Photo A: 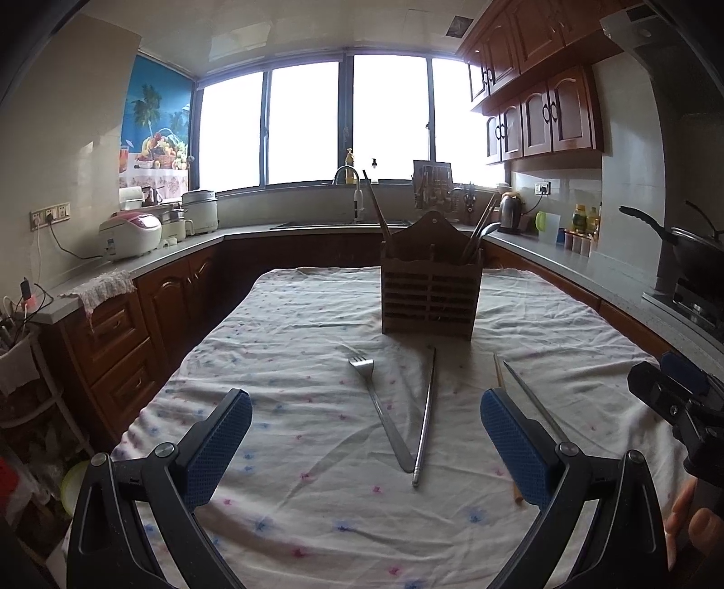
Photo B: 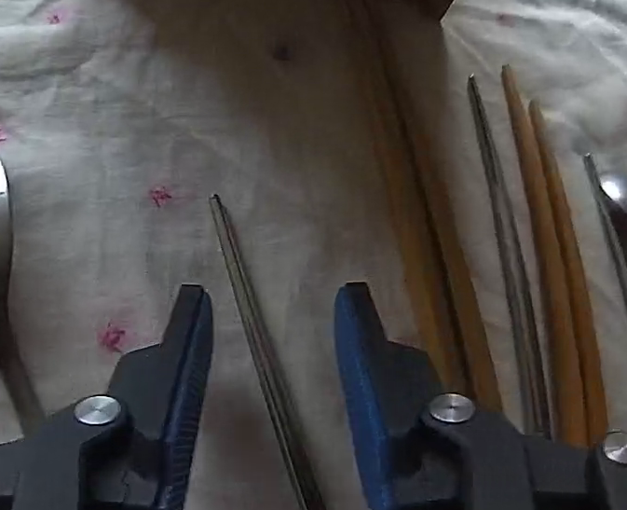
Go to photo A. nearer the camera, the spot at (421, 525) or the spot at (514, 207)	the spot at (421, 525)
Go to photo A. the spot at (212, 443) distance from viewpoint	0.07 meters
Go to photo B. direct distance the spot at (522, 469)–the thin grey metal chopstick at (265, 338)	0.09 meters
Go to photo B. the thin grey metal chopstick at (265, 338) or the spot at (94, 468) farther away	the thin grey metal chopstick at (265, 338)
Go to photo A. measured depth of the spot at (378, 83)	1.50 meters
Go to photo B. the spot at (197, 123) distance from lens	0.17 meters
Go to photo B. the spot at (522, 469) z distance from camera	0.07 meters
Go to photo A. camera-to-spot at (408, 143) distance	1.68 meters
